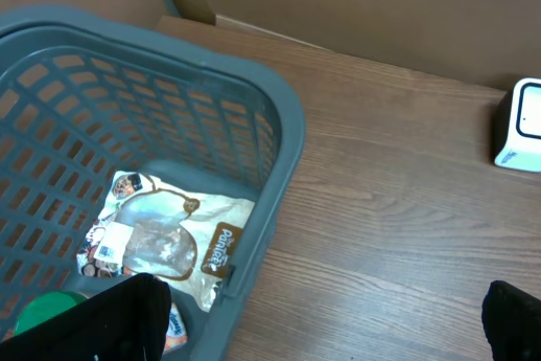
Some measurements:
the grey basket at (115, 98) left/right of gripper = left
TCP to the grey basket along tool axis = 30 cm
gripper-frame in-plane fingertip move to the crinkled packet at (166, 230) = left by 21 cm; down by 19 cm
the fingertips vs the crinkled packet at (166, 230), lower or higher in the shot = lower
